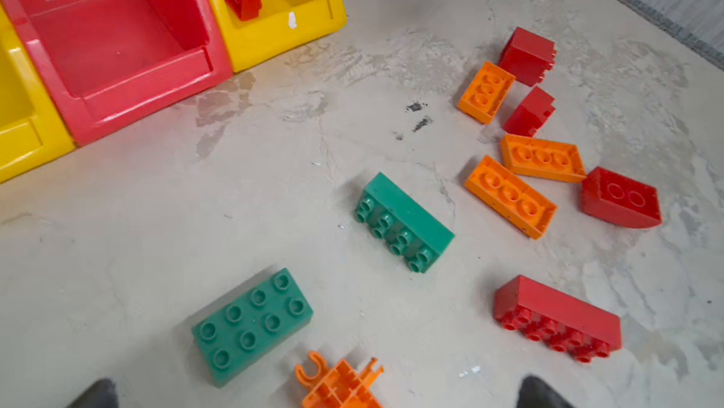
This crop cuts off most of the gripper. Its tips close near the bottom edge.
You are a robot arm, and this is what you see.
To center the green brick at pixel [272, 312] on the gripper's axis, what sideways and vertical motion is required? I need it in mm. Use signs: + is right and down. [-23, 92]
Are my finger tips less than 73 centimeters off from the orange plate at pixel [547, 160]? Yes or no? yes
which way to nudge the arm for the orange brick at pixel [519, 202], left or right right
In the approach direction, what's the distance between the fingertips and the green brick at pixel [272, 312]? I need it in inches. 4.5
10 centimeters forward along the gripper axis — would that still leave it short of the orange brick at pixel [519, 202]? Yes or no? yes
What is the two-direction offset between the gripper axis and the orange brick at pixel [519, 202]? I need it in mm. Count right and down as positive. [160, 81]
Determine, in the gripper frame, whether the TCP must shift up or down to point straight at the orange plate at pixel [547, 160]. down
